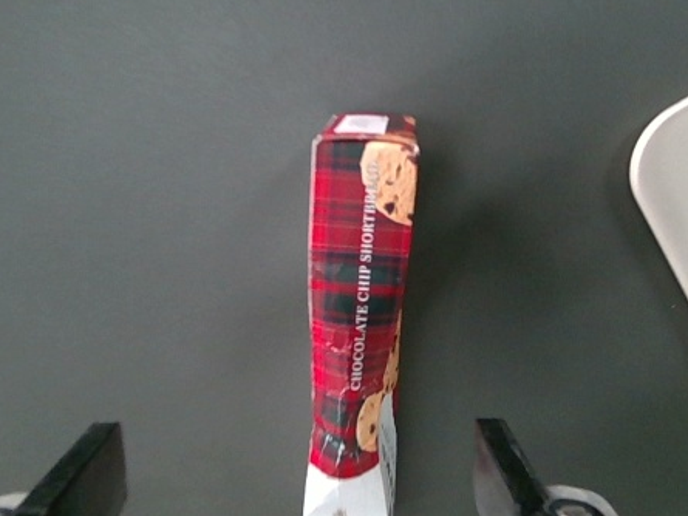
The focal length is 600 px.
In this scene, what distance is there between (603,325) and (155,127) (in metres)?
0.275

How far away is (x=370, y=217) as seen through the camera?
25.0cm

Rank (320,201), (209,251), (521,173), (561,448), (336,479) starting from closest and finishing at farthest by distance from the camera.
(320,201) < (336,479) < (521,173) < (209,251) < (561,448)

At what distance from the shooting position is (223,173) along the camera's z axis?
329 millimetres

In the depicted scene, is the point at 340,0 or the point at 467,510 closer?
the point at 340,0

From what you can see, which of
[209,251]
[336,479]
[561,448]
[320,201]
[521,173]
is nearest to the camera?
[320,201]

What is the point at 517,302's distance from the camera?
1.124 ft

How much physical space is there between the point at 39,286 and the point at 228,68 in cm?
17.4

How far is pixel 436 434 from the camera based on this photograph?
37.2 centimetres

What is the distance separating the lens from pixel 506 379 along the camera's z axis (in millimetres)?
358

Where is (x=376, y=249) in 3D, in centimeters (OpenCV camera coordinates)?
(1.4, -0.4, 25.4)

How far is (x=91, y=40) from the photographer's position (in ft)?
1.022

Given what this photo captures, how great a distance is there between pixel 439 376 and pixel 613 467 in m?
0.123

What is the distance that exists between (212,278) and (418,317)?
0.121 metres

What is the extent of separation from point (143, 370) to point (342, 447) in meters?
0.148

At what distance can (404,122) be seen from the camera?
0.941ft

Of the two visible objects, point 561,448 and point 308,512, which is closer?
point 308,512

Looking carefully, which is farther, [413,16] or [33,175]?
[33,175]

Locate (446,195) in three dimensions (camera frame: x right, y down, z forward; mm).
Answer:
(55, -34, 327)

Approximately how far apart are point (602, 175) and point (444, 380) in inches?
5.78

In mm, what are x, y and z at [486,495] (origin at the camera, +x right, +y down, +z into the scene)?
(31, 52, 135)

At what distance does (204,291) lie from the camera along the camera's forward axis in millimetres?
351

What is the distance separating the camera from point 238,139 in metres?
0.323
